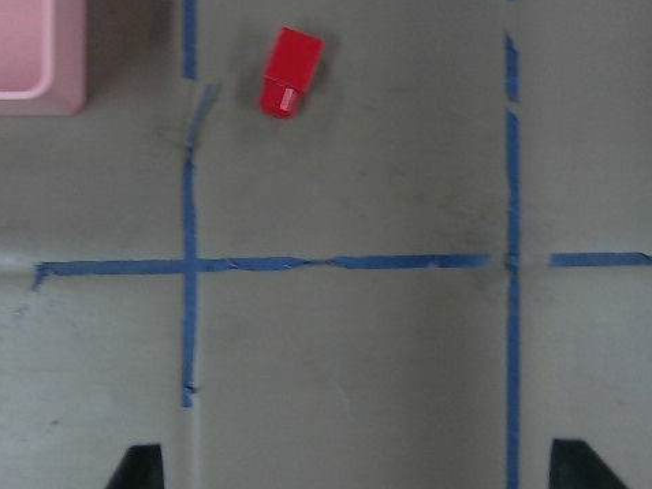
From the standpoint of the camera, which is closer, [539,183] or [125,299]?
[125,299]

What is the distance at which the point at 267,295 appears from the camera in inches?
18.21

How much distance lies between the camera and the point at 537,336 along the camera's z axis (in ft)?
1.591

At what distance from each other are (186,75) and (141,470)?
1.201 feet

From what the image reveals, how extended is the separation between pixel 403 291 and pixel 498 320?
0.075 m

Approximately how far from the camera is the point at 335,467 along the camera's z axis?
47.2 centimetres

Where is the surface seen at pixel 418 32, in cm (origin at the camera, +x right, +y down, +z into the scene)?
(6.9, -15.7, 46.8)

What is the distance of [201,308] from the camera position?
1.502 ft

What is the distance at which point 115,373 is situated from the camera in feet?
1.485

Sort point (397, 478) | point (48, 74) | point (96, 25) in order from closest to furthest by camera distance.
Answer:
1. point (48, 74)
2. point (96, 25)
3. point (397, 478)

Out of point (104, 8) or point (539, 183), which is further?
point (539, 183)

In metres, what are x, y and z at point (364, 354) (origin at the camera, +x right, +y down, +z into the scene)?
(0.028, 0.081, 0.471)

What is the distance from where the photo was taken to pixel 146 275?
453 millimetres

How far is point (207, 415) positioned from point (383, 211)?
0.645 feet

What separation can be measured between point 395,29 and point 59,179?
10.48 inches

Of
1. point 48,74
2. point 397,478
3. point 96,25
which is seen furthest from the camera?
point 397,478

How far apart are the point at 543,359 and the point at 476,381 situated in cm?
5.4

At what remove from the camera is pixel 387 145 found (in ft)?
1.537

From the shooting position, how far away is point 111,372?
45.2 centimetres

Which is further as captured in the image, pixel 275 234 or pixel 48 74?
pixel 275 234

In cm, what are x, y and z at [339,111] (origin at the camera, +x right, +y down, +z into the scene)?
(1.0, -9.8, 46.4)

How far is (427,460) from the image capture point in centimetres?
47.9

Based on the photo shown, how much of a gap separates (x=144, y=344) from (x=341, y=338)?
14.2 centimetres
